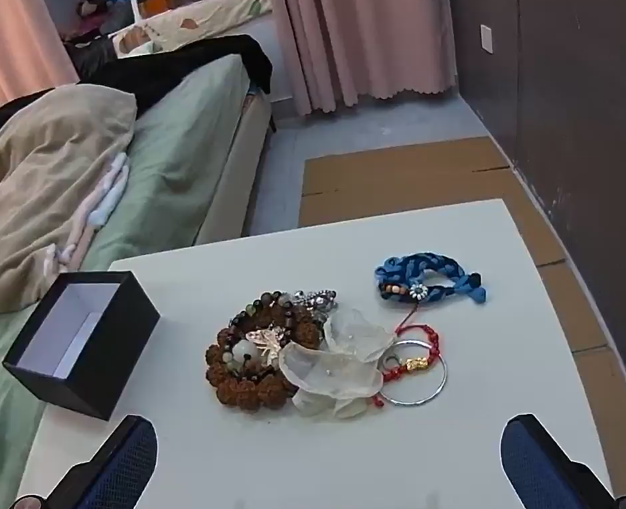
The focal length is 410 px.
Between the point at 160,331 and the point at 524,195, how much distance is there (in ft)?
3.55

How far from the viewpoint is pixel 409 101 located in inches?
68.67

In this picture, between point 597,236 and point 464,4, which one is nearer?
point 597,236

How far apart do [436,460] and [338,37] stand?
63.87 inches

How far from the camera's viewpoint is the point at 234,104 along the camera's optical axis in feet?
3.75

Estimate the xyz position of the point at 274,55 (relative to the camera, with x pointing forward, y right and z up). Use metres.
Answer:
(1.598, -0.164, 0.846)

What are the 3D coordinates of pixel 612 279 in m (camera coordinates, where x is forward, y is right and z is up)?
(0.677, 0.607, -0.033)

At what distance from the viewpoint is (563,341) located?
247 millimetres

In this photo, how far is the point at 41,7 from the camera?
4.511 feet

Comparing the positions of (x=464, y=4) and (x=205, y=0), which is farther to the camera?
(x=205, y=0)

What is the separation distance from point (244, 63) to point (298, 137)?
44.2 cm

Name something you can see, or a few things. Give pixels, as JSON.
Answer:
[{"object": "silver bangle", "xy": [421, 384]}, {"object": "blue braided band", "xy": [427, 276]}]

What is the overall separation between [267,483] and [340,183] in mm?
1167

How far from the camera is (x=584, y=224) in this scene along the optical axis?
0.79 meters

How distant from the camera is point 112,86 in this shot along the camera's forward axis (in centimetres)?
108.8

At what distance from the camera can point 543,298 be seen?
28.0 cm

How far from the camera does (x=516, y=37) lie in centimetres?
93.5

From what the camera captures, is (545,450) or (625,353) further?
(625,353)
